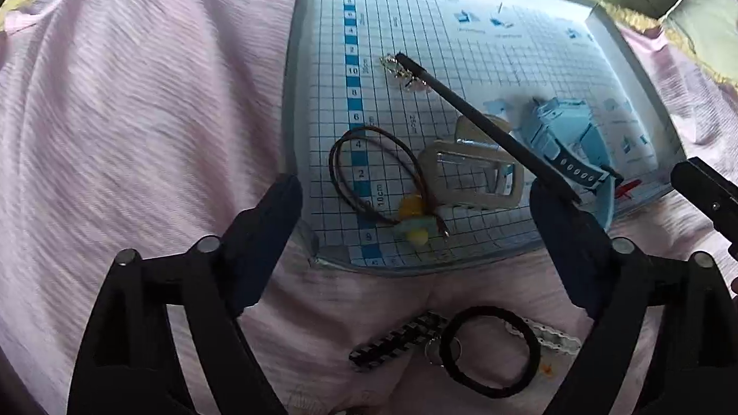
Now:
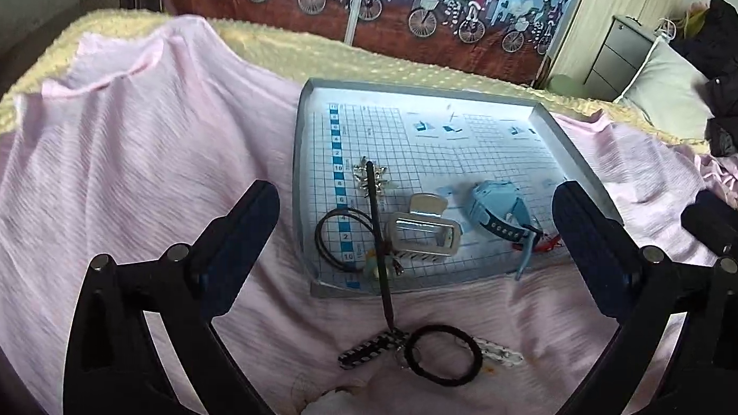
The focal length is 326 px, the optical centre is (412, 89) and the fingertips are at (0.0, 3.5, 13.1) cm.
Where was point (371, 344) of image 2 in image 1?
[396, 336]
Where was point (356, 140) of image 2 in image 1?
[378, 33]
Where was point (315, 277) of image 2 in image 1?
[316, 240]
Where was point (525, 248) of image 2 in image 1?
[604, 198]
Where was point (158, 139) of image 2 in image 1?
[110, 52]
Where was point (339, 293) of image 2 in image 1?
[350, 265]
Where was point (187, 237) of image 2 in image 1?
[136, 189]
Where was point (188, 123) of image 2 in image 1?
[152, 24]
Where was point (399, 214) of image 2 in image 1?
[439, 141]
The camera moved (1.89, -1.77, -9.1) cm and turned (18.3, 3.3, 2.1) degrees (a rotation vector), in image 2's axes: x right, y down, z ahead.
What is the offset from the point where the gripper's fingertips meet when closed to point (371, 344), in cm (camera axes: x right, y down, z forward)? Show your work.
Match in image 1: (396, 336)
Lens distortion: large, but it has little effect on this depth
Corrected for the turn = (396, 336) rotated by (-18.3, -3.3, -2.1) degrees = (382, 566)
Parallax in y = 566 - 344 = 222 px
Pixels from centre = 566 - 89 = 477 px
Depth = (focal length * move down - pixels from centre * move ahead) / parallax = (326 * (-1.77) - 477 * (-9.1)) / 222 = (-577.02 - (-4340.7)) / 222 = 3763.68 / 222 = 17.0 cm
Right of the camera: about -2.8 cm
Down from the camera: about 17.3 cm
From the fingertips = (right, down, depth) - fingertips = (-2.8, 17.3, 17.0) - (0.0, 3.5, 13.1) = (-2.8, 13.8, 3.9) cm
Between the fingers? no
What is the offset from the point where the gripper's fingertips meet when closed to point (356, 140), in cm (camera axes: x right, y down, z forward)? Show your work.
Match in image 1: (378, 33)
Lens distortion: small
Corrected for the turn = (378, 33) rotated by (-18.3, -3.3, -2.1) degrees = (359, 140)
Parallax in x = 359 - 356 = 3 px, too small to triangulate
Depth by eye: about 34.4 cm
Right of the camera: about -6.1 cm
Down from the camera: about 5.5 cm
From the fingertips = (right, down, depth) - fingertips = (-6.1, 5.5, 34.4) - (0.0, 3.5, 13.1) = (-6.1, 2.0, 21.3) cm
Between the fingers? no
